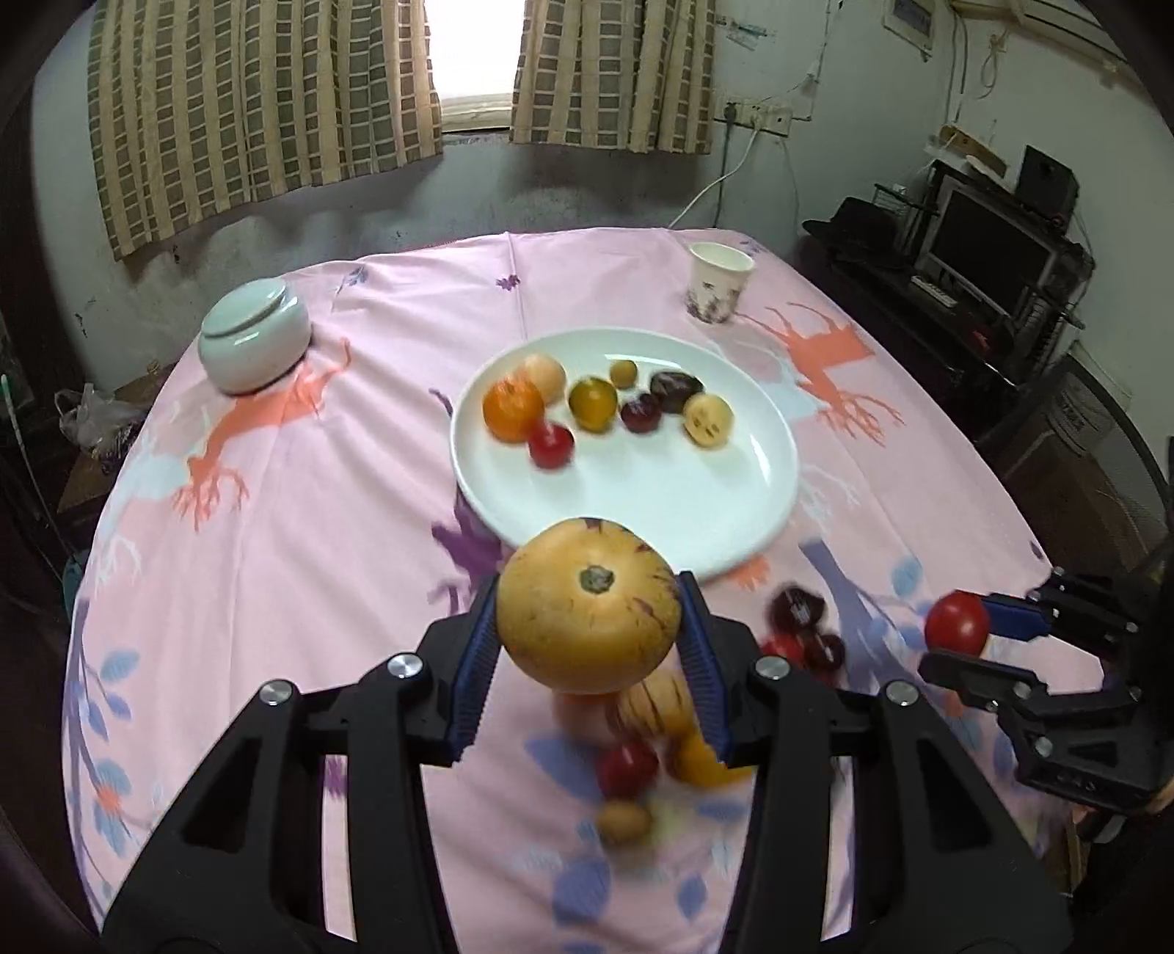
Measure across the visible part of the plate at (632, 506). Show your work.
Physical size ≈ 25.2 cm
Edge pixels: (454, 415), (799, 477)
Size in pixels = √((799 - 454)² + (477 - 415)²) = 351 px
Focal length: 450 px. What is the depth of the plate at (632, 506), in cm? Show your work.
Distance from the camera = focal length × physical size / size in pixels = 450 × 25.2 / 351 = 32.3 cm
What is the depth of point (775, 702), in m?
0.07
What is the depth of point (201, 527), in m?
0.26
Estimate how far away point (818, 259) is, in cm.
115.1
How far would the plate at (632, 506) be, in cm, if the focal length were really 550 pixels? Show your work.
Distance from the camera = focal length × physical size / size in pixels = 550 × 25.2 / 351 = 39.5 cm
